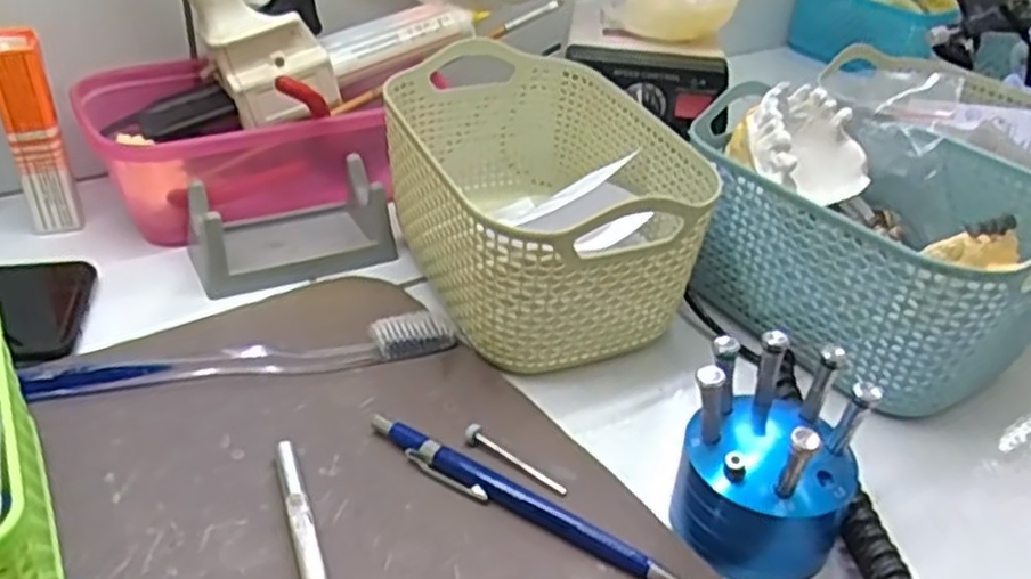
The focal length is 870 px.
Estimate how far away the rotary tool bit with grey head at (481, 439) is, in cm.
33.2
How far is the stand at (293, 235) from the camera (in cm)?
44.1
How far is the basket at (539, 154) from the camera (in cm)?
42.1
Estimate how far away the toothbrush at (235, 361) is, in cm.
36.8
